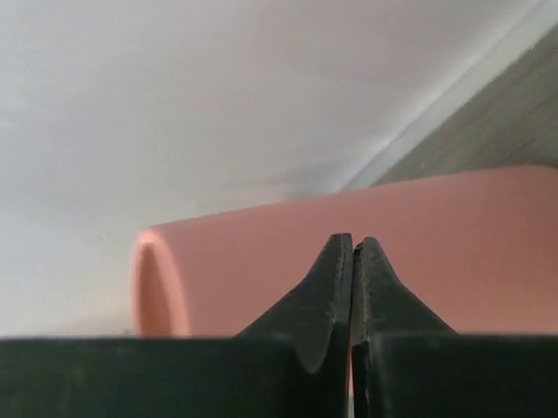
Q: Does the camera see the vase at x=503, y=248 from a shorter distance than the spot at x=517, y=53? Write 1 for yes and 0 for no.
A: 1
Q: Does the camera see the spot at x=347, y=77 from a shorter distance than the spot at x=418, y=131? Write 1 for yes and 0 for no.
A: 1
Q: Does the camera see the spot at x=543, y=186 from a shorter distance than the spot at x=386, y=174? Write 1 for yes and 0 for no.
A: 1
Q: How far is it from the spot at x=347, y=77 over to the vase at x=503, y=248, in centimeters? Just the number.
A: 20.2
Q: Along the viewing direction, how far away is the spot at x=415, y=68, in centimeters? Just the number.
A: 42.7
